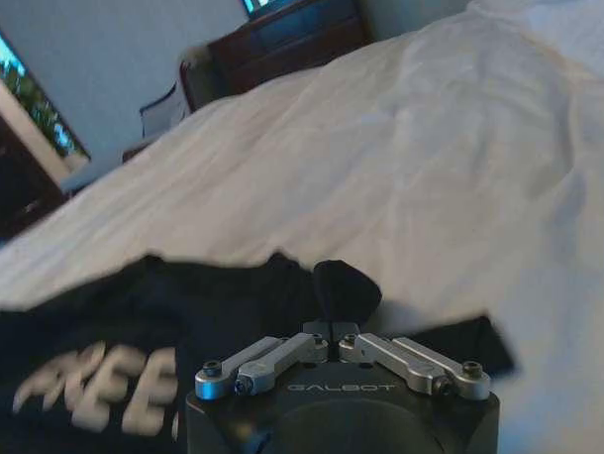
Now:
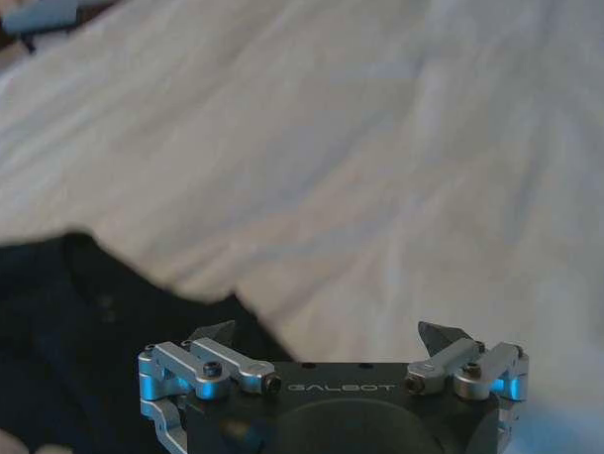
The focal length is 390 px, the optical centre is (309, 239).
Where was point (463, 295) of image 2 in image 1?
[442, 214]
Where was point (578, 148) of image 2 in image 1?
[513, 124]
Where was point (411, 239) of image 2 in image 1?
[402, 200]
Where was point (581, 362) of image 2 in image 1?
[522, 216]
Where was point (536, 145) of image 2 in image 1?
[483, 130]
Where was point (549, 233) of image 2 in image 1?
[498, 170]
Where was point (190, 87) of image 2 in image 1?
[224, 165]
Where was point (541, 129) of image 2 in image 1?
[485, 121]
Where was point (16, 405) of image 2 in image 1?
[133, 338]
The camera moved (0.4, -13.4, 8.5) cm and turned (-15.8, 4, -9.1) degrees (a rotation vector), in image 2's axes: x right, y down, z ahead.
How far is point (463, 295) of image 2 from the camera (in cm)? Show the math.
Match in image 1: (442, 214)
Lens distortion: small
Corrected for the turn = (442, 214) rotated by (15.8, -4, 9.1) degrees = (429, 124)
Parallax in y = 124 - 295 = -171 px
Pixels from centre = 124 - 239 = -115 px
Depth = (focal length · move down - pixels from centre · move ahead) / parallax = (390 · (-13.4) - (-115) · 8.5) / (-171) = (-5226 - (-977.5)) / (-171) = -4248.5 / (-171) = 24.8 cm
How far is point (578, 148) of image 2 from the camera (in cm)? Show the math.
Match in image 1: (513, 124)
Lens distortion: small
Corrected for the turn = (513, 124) rotated by (15.8, -4, 9.1) degrees = (526, 38)
Parallax in y = 38 - 148 = -110 px
Pixels from centre = 38 - 239 = -201 px
Depth = (focal length · move down - pixels from centre · move ahead) / parallax = (390 · (-13.4) - (-201) · 8.5) / (-110) = (-5226 - (-1708.5)) / (-110) = -3517.5 / (-110) = 32.0 cm
